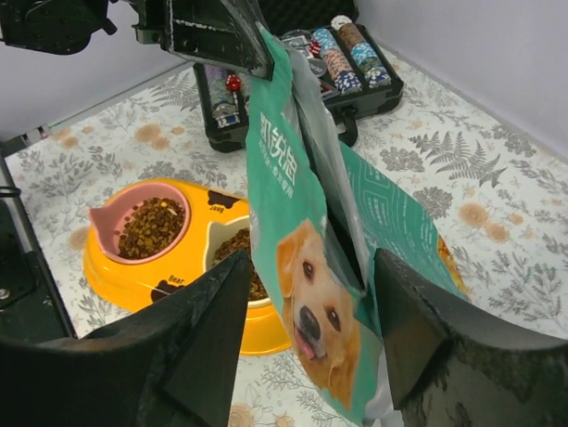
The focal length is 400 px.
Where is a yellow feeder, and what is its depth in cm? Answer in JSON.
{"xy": [131, 282], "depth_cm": 50.5}
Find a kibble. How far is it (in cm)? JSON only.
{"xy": [155, 222], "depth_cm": 55.9}
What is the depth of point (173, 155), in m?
0.680
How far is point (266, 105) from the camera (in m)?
0.273
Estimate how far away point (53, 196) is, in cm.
64.6
